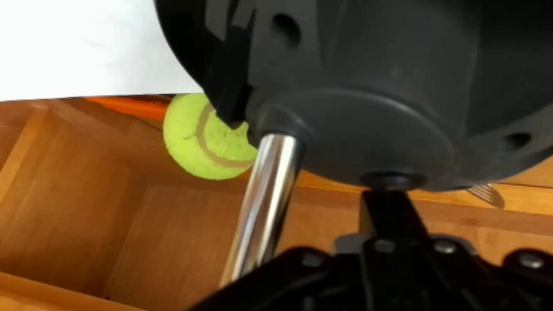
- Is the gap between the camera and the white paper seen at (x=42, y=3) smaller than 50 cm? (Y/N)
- Y.
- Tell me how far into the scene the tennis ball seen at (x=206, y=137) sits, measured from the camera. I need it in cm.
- About 29.8 cm.
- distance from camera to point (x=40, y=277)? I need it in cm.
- About 42.0 cm.
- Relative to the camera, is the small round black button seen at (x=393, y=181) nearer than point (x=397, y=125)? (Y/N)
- N.
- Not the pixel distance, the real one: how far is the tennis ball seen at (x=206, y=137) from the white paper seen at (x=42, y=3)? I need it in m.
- About 0.113 m.
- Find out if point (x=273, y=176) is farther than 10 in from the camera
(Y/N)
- N.
